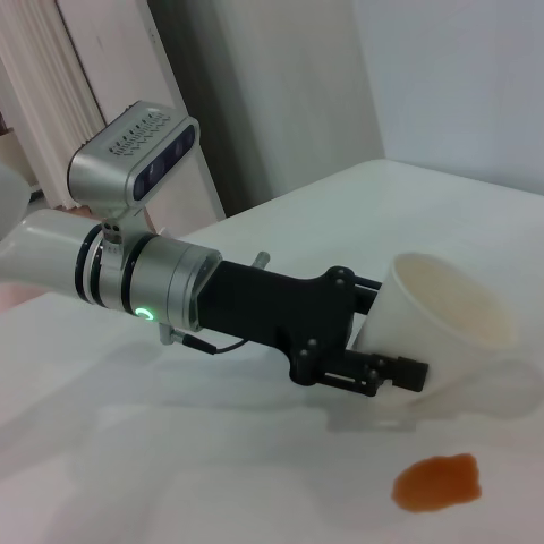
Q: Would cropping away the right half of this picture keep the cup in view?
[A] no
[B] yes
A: [A] no
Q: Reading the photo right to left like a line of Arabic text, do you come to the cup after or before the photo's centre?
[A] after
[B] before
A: [B] before
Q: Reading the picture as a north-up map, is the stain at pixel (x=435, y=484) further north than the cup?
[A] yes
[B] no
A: [B] no
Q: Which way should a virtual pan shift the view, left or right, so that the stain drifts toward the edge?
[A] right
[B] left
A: [B] left
